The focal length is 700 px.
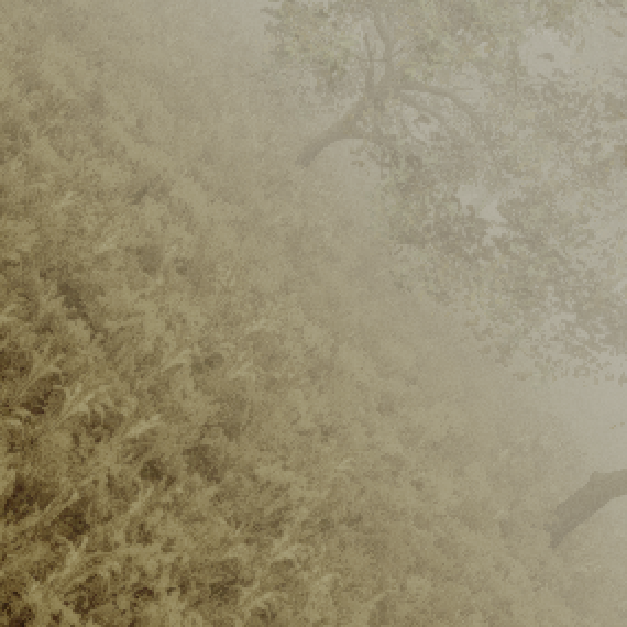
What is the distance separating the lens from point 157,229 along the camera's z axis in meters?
8.02

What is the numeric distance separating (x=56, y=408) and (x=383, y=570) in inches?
138

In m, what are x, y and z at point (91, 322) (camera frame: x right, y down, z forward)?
(-2.08, 0.12, 6.80)

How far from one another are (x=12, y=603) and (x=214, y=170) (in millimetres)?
8360

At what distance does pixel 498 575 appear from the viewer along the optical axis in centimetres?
880

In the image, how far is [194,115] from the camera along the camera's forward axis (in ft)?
40.1

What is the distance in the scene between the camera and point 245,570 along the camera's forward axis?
5.30 metres

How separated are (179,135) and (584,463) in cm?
982

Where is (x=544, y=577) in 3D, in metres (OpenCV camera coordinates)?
(3.37, 3.87, 9.73)

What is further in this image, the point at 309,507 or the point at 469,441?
the point at 469,441

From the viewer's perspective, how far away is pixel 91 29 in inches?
452

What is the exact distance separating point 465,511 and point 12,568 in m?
6.50

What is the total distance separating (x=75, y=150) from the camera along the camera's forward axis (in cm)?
792

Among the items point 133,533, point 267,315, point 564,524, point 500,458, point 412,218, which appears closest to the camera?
point 133,533

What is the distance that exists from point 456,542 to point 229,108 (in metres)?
8.27

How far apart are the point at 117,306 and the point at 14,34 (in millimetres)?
4596

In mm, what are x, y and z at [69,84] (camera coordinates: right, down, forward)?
(-3013, -2782, 9338)

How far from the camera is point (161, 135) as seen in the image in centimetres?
1043

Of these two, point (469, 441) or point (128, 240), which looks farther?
point (469, 441)

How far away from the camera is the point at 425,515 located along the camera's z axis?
822 centimetres

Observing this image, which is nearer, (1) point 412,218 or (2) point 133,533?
(2) point 133,533

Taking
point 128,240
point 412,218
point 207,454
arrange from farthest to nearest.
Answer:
point 412,218
point 128,240
point 207,454

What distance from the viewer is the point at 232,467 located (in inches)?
254
